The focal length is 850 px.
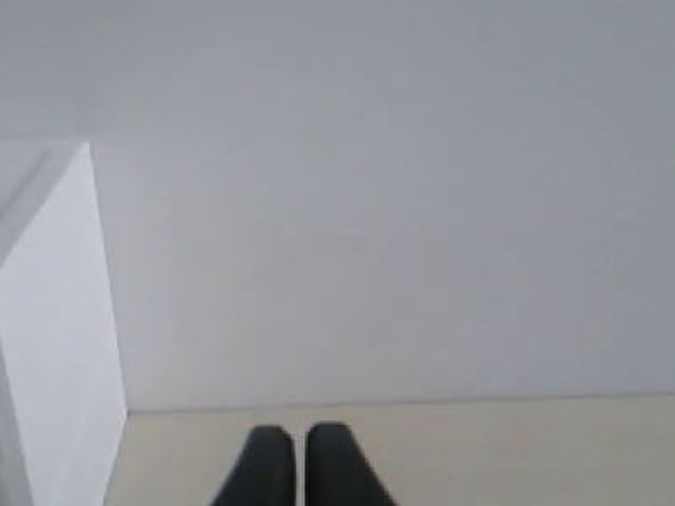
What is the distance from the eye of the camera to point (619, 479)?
640mm

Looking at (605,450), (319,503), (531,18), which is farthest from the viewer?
(605,450)

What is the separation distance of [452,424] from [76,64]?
40.4cm

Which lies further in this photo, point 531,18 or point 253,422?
point 253,422

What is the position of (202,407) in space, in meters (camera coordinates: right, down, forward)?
(-0.114, 0.130, 0.713)

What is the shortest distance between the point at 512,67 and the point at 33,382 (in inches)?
14.94

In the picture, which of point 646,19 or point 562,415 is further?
point 562,415

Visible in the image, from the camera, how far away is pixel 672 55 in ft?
1.99

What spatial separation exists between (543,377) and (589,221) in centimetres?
14.3

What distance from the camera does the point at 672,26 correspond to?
59.7cm

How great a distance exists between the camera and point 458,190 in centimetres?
64.0

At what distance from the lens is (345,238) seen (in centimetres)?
65.1

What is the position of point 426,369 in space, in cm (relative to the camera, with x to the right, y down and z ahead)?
(7.3, 9.7, 70.7)

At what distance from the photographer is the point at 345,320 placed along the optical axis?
0.68m

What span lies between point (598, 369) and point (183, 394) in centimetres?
34.6

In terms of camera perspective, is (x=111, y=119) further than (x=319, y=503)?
Yes

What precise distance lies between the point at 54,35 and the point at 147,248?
168 millimetres

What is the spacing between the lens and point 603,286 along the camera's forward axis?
26.83 inches

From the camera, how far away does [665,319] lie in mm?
698

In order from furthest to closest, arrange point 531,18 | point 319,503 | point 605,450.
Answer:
1. point 605,450
2. point 531,18
3. point 319,503

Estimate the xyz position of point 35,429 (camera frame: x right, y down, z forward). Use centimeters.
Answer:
(-16.4, 9.6, 45.6)

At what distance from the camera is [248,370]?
0.70 m

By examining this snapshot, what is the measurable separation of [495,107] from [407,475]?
0.924 ft
